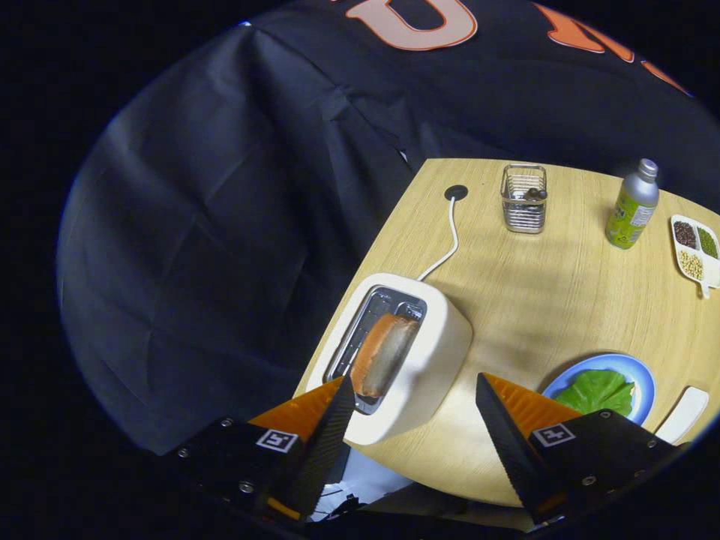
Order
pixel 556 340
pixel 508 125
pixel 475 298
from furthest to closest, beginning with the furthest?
pixel 508 125 → pixel 475 298 → pixel 556 340

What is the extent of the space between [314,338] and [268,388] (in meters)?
0.273

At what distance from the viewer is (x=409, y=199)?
62.0 cm

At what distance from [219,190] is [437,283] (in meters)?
0.632

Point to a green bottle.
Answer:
[632, 205]

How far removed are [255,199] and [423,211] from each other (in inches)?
19.11

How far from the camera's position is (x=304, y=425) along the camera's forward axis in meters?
0.087

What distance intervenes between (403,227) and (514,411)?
53.4cm

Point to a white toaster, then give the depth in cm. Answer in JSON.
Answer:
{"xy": [418, 360], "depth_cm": 22.3}

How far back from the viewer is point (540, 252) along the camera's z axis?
0.348 m

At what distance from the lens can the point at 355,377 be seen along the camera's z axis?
7.67 inches

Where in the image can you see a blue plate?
(643, 379)

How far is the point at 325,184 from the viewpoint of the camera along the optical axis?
868mm

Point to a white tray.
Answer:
(682, 415)

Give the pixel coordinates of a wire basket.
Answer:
(524, 199)

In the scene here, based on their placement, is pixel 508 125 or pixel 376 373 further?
pixel 508 125

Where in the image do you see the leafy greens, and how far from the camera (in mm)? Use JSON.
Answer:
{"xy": [596, 391], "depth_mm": 169}

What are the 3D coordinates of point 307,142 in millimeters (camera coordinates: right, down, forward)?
(-207, -502, 742)

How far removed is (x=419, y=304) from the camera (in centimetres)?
25.3

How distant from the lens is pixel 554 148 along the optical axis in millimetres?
420

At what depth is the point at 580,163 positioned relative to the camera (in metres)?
0.381

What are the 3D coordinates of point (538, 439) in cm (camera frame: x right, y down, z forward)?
(5.7, 6.9, 4.7)

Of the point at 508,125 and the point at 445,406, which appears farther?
the point at 508,125
